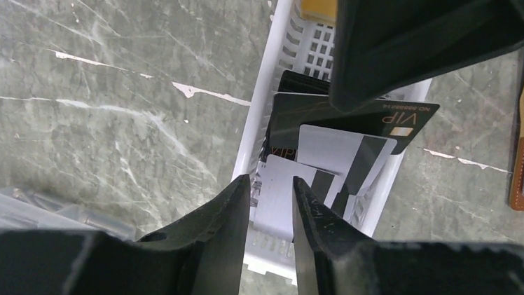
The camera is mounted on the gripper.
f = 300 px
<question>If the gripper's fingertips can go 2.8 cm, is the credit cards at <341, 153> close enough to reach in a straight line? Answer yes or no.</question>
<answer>No.</answer>
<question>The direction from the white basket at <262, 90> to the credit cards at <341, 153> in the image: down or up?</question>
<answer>down</answer>
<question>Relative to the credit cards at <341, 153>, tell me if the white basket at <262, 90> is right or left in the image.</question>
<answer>left</answer>
